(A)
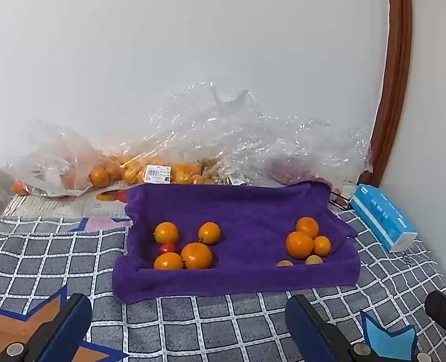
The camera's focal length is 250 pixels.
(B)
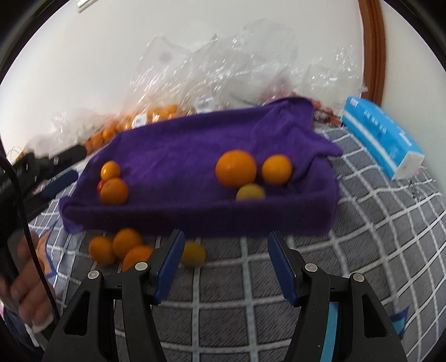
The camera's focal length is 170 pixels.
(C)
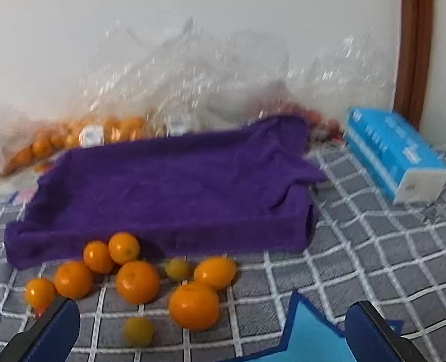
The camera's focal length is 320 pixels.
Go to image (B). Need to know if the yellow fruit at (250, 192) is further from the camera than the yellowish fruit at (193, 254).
yes
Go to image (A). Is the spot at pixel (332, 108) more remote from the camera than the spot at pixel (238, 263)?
yes
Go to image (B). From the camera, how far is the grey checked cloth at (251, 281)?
Maybe 12 centimetres.
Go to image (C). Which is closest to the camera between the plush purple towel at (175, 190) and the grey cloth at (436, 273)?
Should be the grey cloth.
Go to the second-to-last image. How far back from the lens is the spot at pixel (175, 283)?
Around 13 centimetres.
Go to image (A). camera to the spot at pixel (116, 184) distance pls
Roughly 49 centimetres.
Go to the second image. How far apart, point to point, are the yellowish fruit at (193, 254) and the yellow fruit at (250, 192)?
Close to 7 centimetres.
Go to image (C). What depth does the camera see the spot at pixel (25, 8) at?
46 centimetres, roughly.
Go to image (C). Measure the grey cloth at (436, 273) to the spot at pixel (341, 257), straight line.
Roughly 11 centimetres in a straight line.
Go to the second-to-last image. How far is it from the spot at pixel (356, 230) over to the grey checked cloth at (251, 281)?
About 11 centimetres.
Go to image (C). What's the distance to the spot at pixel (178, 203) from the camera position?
About 39 centimetres.
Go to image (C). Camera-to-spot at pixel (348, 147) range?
The depth is 45 centimetres.
